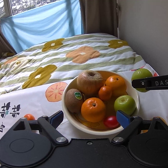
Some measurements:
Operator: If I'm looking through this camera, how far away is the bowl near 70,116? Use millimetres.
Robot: That's 209 millimetres.
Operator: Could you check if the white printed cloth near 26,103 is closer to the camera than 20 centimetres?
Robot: Nope
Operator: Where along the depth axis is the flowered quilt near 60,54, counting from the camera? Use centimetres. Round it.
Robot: That's 85 centimetres.
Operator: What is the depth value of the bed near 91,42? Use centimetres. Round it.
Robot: 94 centimetres.
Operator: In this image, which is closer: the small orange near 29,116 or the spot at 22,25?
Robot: Closer: the small orange near 29,116
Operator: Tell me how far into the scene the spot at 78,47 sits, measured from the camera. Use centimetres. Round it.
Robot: It's roughly 90 centimetres from the lens.
